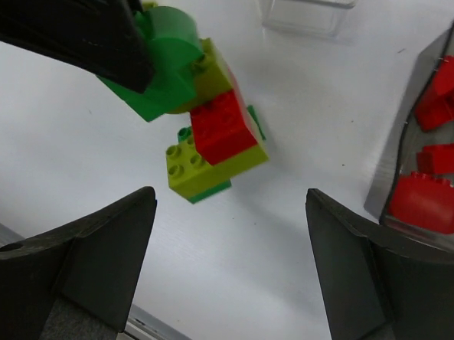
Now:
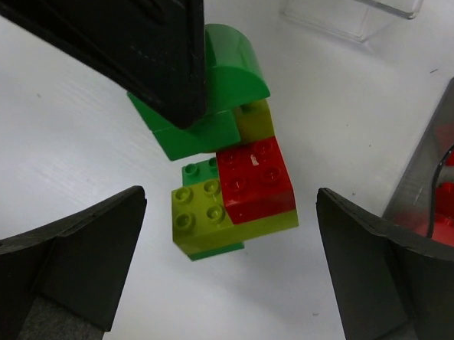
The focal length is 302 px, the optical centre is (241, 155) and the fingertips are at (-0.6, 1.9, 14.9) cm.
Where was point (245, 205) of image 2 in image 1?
[212, 146]
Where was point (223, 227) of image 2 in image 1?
[204, 169]
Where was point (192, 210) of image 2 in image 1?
[180, 161]
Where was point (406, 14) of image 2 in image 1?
[348, 5]
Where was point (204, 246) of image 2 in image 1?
[197, 189]
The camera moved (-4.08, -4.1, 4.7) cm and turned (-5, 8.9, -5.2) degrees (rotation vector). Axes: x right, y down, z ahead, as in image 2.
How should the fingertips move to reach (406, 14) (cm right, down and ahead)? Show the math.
Same point in image 1: (348, 5)
Lens distortion: small
With the camera's turn undone = (348, 5) rotated by (5, -8.9, 5.2) degrees = (315, -13)
Shift in x = 315 - 406 = -91 px
Pixels from centre = 315 - 241 = 74 px
Depth = (focal length * move right - pixels from centre * move ahead) / shift = (302 * (-4.08) - 74 * 4.7) / (-91) = (-1232.16 - 347.8) / (-91) = -1579.96 / (-91) = 17.4 cm
Right of the camera: about 9.7 cm
Down from the camera: about -8.2 cm
Offset = (right, down, depth) - fingertips = (9.7, -8.2, 17.4) - (-0.6, 1.9, 14.9) = (10.3, -10.1, 2.5) cm
Would closing now pinch that exact spot? no
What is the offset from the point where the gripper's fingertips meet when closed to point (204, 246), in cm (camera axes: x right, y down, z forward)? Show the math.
Same point in image 1: (197, 189)
Lens distortion: small
With the camera's turn undone = (197, 189) rotated by (5, -8.9, 5.2) degrees = (146, 157)
Shift in y = 157 - 246 = -89 px
Pixels from centre = 157 - 155 = 2 px
Depth = (focal length * move down - pixels from centre * move ahead) / shift = (302 * (-4.1) - 2 * 4.7) / (-89) = (-1238.2 - 9.4) / (-89) = -1247.6 / (-89) = 14.0 cm
Right of the camera = (x - centre x) * depth / focal length = (204 - 241) * 14.0 / 302 = -1.7 cm
Down from the camera = (y - centre y) * depth / focal length = (246 - 155) * 14.0 / 302 = 4.2 cm
Offset = (right, down, depth) - fingertips = (-1.7, 4.2, 14.0) - (-0.6, 1.9, 14.9) = (-1.1, 2.3, -0.9) cm
Would closing now pinch that exact spot? yes
